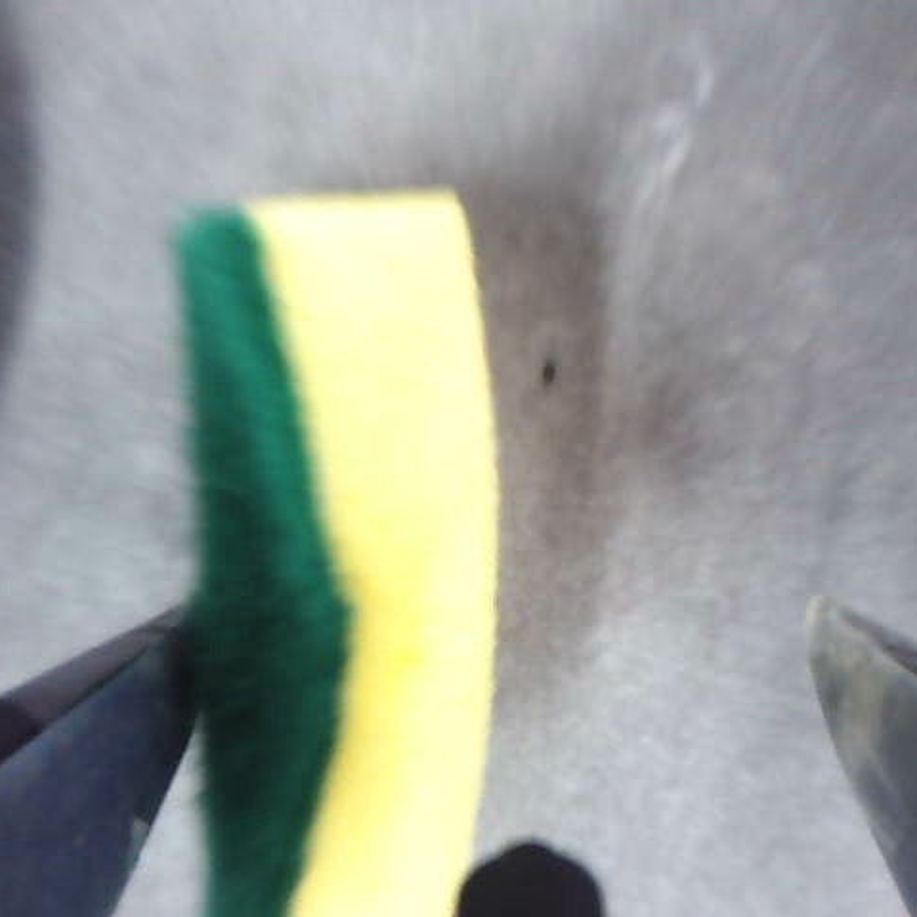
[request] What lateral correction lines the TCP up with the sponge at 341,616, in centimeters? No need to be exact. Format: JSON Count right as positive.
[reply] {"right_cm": -2}
